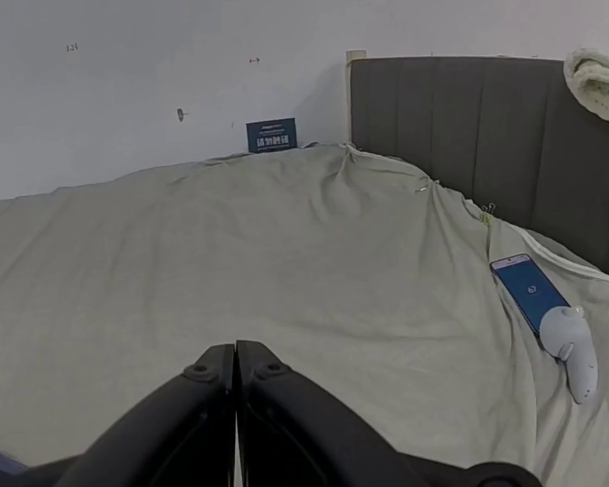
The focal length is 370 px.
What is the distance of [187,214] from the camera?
29.72 inches

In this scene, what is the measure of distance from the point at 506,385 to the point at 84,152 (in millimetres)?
1270

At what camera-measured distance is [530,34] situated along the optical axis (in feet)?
4.65

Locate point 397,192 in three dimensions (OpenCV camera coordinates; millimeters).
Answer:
(203, -105, 775)

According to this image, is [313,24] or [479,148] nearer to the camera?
[479,148]

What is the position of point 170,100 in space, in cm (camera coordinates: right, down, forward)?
(-43.4, -46.7, 108.1)

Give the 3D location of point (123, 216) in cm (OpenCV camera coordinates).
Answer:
(-40.7, -5.4, 75.9)

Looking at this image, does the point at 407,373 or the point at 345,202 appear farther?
the point at 345,202

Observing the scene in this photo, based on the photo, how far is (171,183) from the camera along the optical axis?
37.57 inches

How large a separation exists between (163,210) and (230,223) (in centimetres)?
19.5

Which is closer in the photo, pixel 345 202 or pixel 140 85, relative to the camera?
pixel 345 202

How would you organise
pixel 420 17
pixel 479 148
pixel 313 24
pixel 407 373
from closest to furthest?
pixel 407 373, pixel 479 148, pixel 313 24, pixel 420 17

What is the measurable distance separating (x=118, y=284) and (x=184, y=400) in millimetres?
517

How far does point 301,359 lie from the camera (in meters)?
0.41

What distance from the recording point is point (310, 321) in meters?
0.46

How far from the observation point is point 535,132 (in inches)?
20.02

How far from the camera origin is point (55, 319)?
1.431 feet

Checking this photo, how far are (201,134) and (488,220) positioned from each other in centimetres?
93.9

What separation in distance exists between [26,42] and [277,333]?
1205 millimetres

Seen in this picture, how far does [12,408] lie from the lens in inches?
11.64

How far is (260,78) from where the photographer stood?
1148 millimetres

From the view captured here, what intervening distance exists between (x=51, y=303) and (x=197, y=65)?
91.0cm

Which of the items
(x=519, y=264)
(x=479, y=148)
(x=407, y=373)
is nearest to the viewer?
(x=407, y=373)
